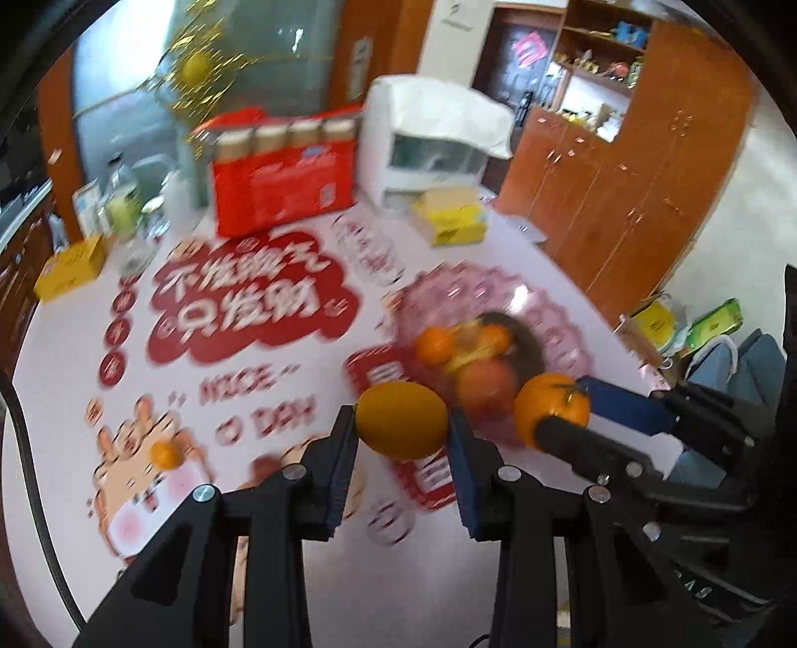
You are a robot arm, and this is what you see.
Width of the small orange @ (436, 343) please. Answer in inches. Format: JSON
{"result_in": 1.6}
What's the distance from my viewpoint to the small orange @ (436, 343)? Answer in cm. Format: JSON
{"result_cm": 31.6}
